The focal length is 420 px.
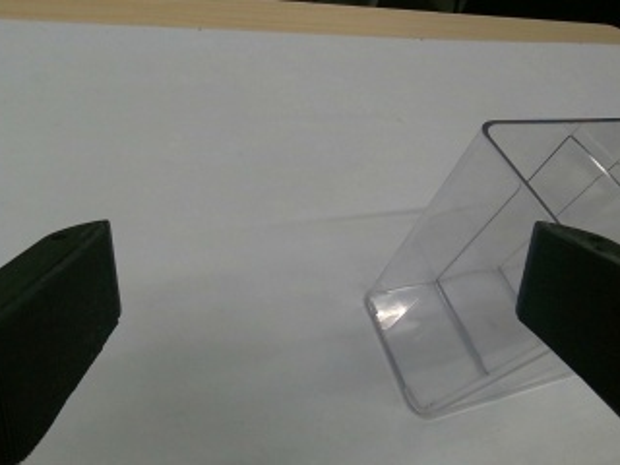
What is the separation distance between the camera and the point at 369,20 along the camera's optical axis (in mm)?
425

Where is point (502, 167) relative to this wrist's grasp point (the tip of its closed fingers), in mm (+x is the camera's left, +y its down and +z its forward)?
(-48, -20, 5)

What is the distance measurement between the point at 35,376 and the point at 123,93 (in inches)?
8.83

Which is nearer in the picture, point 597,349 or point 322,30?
point 597,349

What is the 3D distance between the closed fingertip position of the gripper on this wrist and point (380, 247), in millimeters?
116

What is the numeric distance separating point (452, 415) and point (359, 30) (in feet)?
1.173

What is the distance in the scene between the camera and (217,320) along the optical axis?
6.96 inches

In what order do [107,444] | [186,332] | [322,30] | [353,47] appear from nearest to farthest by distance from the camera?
[107,444] → [186,332] → [353,47] → [322,30]

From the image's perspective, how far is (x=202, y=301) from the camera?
0.180 m

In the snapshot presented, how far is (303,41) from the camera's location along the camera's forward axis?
333 millimetres

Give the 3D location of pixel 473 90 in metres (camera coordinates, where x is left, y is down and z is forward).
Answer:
(-0.133, -0.116, 0.348)

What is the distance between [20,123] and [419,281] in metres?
0.217

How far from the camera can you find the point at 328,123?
0.276m

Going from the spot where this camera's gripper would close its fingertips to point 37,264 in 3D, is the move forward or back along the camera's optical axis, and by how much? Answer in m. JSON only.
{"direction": "back", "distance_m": 0.044}

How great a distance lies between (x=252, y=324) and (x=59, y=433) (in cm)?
7.9

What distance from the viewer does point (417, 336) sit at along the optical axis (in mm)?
194

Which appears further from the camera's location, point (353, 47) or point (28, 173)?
point (353, 47)

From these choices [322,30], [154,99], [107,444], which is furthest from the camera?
[322,30]

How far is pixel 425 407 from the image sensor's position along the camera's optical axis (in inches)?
6.85

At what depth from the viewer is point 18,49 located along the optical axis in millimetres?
249

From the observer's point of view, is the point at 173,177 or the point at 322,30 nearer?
the point at 173,177

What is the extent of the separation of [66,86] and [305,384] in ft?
0.709

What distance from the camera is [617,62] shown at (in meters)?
0.455

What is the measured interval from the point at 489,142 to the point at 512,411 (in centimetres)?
12.6

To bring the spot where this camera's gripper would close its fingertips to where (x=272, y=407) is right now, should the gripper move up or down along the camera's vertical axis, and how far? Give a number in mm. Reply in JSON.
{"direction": "down", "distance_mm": 65}

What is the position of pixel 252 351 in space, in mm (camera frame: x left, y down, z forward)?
(24, 49, 172)

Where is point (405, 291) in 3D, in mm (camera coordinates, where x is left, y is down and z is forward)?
(-40, 25, 180)
